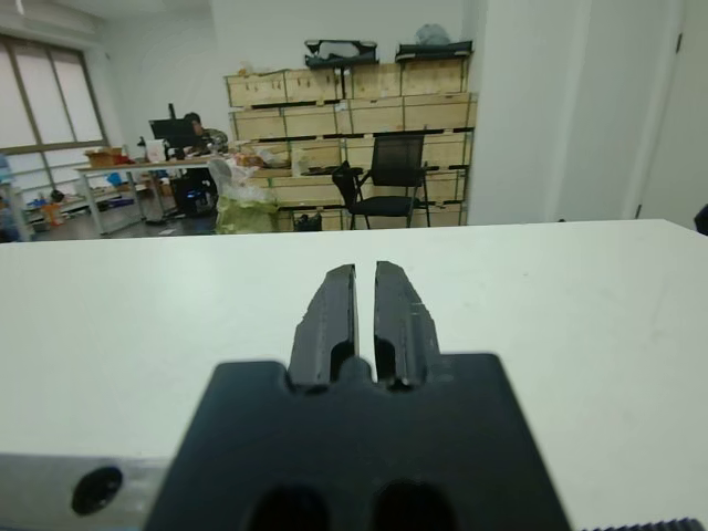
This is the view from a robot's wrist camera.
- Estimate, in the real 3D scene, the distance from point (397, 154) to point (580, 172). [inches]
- 50.7 in
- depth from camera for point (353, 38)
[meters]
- 2.618 m
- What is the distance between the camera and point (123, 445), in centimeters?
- 20.6 cm
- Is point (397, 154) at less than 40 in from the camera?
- nope
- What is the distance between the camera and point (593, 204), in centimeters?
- 236.1 cm
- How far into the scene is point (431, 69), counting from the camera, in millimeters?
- 2487 mm
